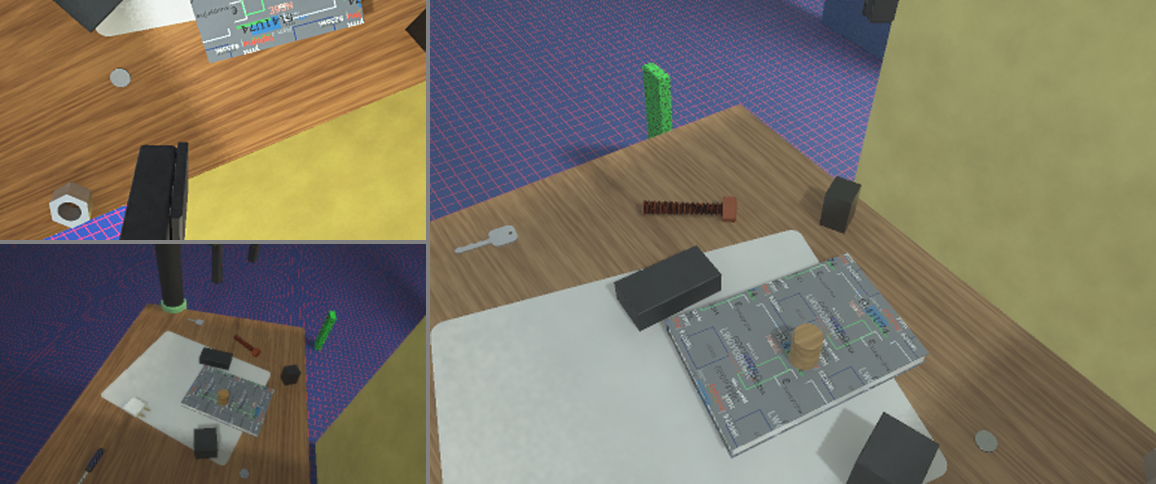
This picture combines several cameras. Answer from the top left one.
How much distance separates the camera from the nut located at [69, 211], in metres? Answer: 0.561 m.
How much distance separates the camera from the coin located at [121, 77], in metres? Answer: 0.486 m.
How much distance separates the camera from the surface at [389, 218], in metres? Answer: 0.806 m.
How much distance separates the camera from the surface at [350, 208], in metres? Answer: 0.859 m.
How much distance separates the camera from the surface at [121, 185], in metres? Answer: 0.554 m.
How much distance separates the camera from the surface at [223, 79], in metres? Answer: 0.490 m.
